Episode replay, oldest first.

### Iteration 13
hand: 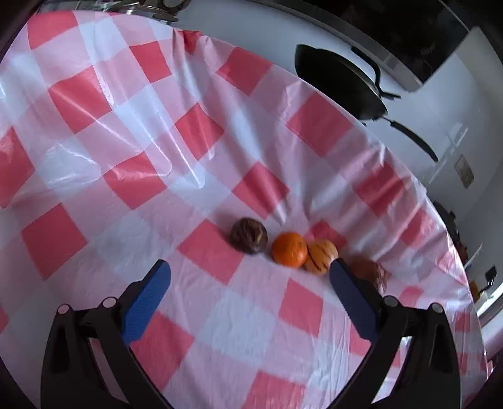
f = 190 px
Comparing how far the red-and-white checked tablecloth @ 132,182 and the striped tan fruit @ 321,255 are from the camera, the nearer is the red-and-white checked tablecloth.
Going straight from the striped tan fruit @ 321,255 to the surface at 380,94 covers 487 millimetres.

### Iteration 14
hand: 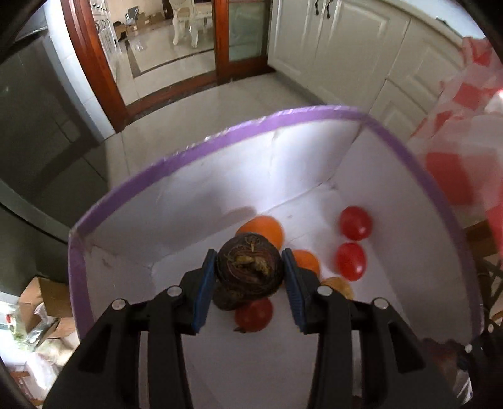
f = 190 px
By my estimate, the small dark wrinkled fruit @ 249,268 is 103 millimetres from the camera.
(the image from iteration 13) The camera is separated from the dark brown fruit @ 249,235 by 192 millimetres.
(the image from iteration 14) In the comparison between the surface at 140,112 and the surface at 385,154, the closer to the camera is the surface at 385,154.
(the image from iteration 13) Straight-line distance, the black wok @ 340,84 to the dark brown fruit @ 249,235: 410 millimetres.
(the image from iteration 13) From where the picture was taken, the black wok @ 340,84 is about 350 millimetres away.
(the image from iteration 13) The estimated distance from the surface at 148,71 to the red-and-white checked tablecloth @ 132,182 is 129 millimetres.
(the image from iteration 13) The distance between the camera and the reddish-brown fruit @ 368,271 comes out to 212 millimetres.
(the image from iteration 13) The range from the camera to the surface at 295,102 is 190 millimetres.
